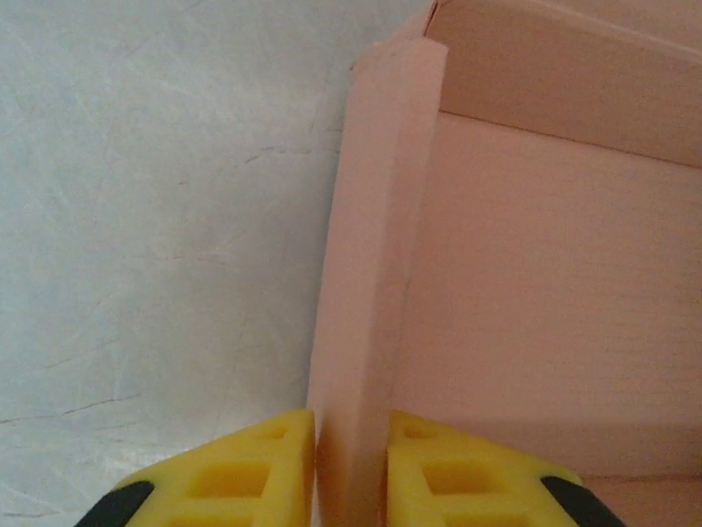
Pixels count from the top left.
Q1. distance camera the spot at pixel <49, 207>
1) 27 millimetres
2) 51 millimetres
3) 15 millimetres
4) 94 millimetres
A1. 4)

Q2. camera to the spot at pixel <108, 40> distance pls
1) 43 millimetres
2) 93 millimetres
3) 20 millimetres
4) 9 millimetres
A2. 2)

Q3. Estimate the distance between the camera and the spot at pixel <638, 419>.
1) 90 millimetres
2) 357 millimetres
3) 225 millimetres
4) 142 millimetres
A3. 4)

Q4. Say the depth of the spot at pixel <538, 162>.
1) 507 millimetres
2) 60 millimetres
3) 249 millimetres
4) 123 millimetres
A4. 4)

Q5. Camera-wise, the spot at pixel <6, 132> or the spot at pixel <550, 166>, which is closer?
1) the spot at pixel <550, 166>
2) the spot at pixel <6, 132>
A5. 2)

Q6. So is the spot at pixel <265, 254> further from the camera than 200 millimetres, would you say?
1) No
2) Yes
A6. 1)

